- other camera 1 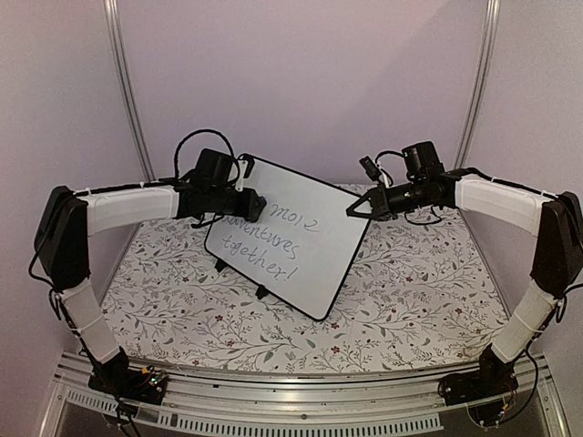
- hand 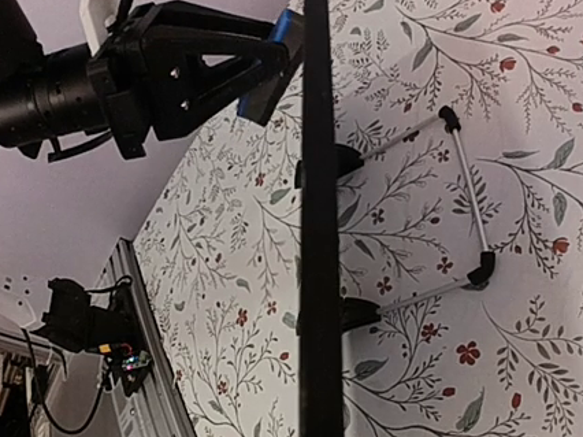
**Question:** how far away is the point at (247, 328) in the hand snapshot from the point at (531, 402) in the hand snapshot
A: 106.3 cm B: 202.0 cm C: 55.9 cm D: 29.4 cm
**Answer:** D

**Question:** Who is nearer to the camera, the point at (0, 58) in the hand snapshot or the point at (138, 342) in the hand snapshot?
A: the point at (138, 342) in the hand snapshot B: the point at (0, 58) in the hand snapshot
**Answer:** B

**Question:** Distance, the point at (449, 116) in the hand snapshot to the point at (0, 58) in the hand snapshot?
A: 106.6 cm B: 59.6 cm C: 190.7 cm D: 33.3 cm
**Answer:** D

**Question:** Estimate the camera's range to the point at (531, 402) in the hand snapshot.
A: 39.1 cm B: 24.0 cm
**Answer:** B

